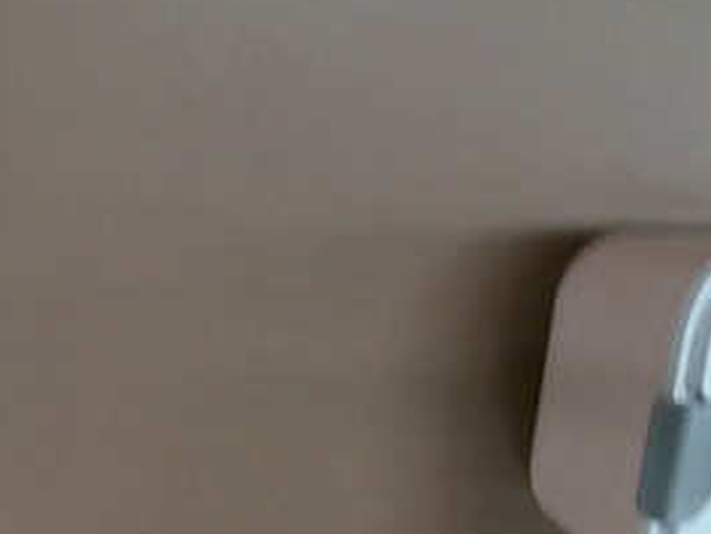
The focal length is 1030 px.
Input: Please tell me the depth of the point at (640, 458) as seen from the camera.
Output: Looks like 53.3 centimetres.
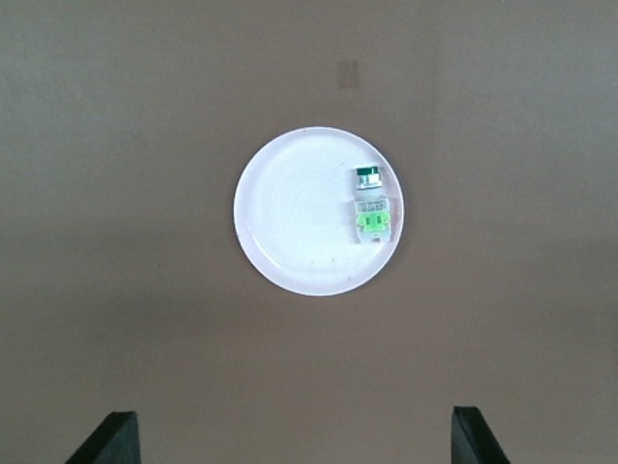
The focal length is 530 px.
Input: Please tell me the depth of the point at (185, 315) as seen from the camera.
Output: Looks like 62.0 centimetres.
